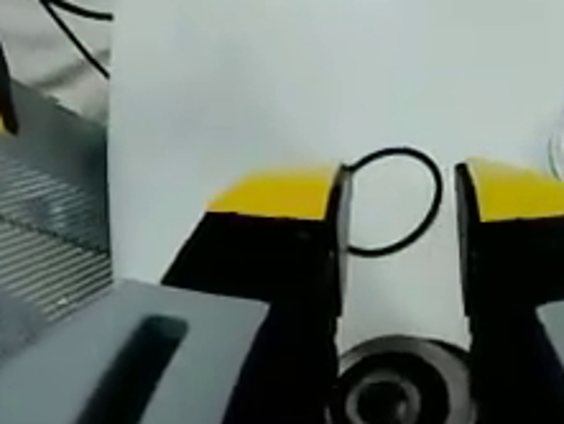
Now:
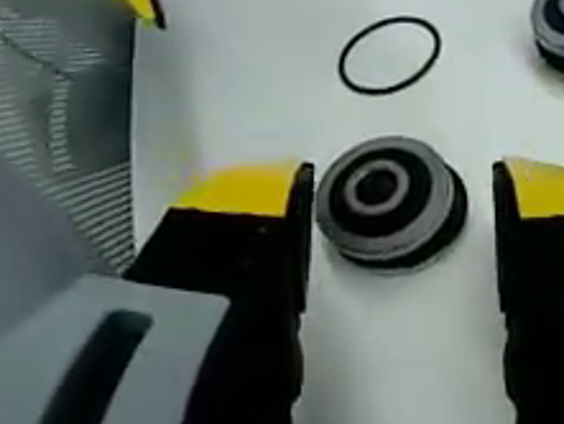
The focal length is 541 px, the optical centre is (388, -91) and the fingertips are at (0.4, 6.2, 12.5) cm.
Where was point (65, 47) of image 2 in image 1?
[33, 191]
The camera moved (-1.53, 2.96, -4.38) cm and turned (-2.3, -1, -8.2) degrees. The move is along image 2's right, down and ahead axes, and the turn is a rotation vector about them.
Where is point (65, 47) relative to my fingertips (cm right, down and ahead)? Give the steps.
Match in image 1: (33, 191)
Lens distortion: too large to triangulate
Depth by eye ≈ 25.0 cm
Right of the camera ≈ -17.6 cm
Down from the camera ≈ 7.5 cm
Offset = (right, down, depth) - fingertips = (-17.6, 7.5, 25.0) - (0.4, 6.2, 12.5) = (-18.0, 1.3, 12.5) cm
Between the fingers? no
